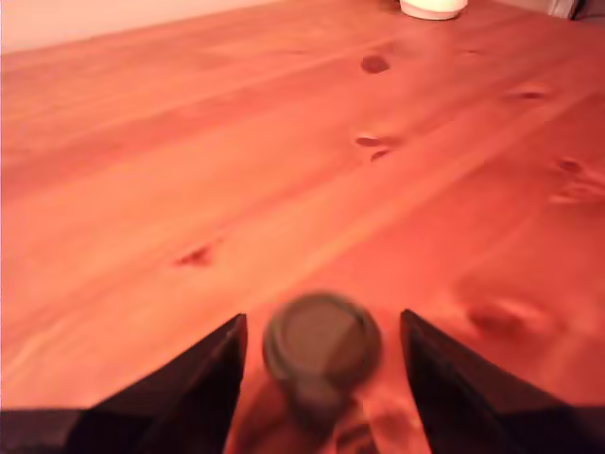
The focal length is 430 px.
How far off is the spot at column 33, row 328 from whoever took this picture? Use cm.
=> 17 centimeters
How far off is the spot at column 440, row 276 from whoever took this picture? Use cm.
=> 20 centimeters
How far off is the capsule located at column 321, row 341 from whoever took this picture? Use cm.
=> 13 centimeters
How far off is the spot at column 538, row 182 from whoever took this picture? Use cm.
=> 26 centimeters
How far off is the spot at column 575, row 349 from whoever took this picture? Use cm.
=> 17 centimeters
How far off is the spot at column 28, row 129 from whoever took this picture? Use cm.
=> 29 centimeters
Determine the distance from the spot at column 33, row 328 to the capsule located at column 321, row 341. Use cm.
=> 12 centimeters
